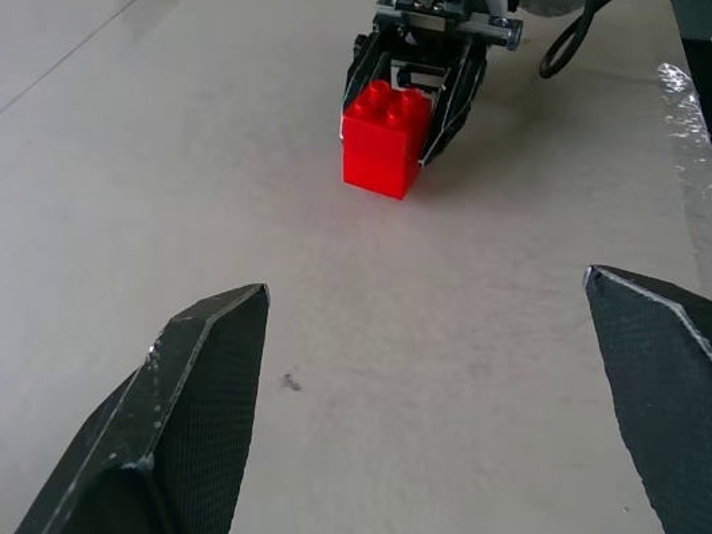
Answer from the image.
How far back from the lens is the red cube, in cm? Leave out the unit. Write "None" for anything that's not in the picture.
23.3
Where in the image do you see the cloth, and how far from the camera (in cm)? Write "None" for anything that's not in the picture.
None
